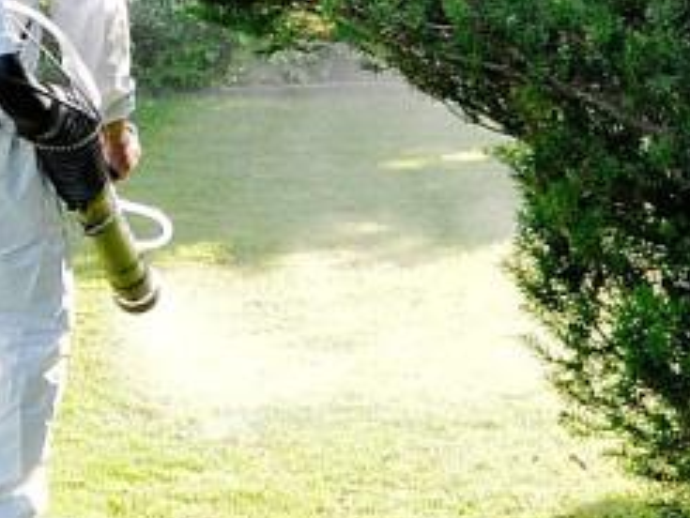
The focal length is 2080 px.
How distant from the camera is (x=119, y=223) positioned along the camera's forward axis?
4032 millimetres

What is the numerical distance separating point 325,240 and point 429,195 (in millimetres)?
1271

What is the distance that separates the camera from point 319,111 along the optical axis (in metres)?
12.8

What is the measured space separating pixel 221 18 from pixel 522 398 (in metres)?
2.32

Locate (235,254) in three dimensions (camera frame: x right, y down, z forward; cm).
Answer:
(-43, -2, 821)

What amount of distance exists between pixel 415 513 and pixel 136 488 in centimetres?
67

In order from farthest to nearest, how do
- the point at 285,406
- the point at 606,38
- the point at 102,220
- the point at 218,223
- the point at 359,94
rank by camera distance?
the point at 359,94 → the point at 218,223 → the point at 285,406 → the point at 102,220 → the point at 606,38

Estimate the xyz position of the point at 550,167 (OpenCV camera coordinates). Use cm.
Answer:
(33, -15, 334)

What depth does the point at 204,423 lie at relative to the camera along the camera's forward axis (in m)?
5.56

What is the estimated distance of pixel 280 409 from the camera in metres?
5.69

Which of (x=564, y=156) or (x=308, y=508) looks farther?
(x=308, y=508)

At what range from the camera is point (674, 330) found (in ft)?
10.6

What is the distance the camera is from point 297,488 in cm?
493

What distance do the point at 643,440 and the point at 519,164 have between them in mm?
488

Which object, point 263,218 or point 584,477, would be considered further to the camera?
point 263,218

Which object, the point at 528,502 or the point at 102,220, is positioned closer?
the point at 102,220

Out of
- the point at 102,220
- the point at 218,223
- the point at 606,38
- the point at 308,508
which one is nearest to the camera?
the point at 606,38

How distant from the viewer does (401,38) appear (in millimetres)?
3396

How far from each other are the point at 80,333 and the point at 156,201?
2.90 meters

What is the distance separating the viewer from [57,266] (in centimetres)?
413

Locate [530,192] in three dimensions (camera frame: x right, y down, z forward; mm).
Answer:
(303, -109, 3440)

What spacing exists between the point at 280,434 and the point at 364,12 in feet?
7.19

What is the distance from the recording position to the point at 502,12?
10.5ft
